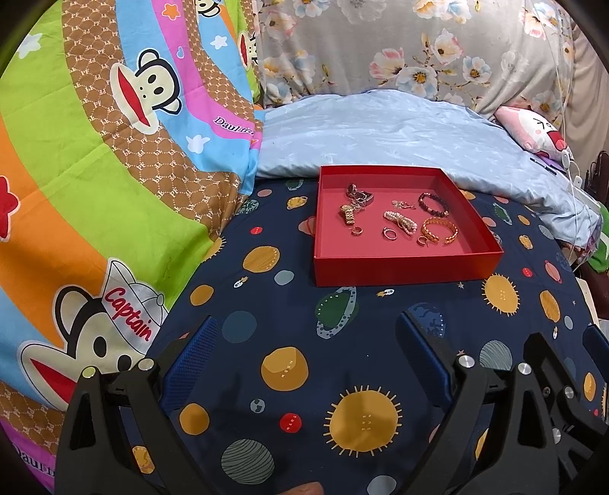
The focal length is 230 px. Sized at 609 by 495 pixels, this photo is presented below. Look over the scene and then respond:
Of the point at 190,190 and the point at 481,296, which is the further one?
the point at 190,190

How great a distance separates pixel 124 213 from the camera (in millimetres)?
236

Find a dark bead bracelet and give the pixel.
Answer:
(432,203)

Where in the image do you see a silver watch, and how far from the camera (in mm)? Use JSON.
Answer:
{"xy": [360, 195], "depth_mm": 399}

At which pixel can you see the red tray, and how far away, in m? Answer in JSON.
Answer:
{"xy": [403, 270], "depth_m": 0.243}

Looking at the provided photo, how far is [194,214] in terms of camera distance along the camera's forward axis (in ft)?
1.116

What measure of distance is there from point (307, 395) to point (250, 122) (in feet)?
2.098

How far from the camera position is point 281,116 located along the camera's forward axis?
790 mm

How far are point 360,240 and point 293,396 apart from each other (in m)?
0.225

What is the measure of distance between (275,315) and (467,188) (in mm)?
456

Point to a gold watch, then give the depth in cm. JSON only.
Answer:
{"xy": [349, 216], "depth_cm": 35.2}

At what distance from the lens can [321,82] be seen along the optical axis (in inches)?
37.66

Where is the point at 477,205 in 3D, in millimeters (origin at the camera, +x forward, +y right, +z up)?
(368, 344, 85)

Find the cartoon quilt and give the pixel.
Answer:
(95, 190)

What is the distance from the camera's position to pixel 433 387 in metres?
0.065

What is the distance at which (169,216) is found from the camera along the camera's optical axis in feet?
0.986

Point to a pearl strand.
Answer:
(399,221)

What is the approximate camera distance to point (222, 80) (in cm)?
55.5

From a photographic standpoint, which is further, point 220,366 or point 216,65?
point 216,65

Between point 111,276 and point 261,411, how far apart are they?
0.211 metres

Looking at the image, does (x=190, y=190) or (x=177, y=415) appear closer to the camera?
(x=177, y=415)

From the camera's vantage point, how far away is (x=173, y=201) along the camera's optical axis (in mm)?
326

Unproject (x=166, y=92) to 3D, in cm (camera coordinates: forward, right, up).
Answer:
(35.5, -29.6, 33.4)
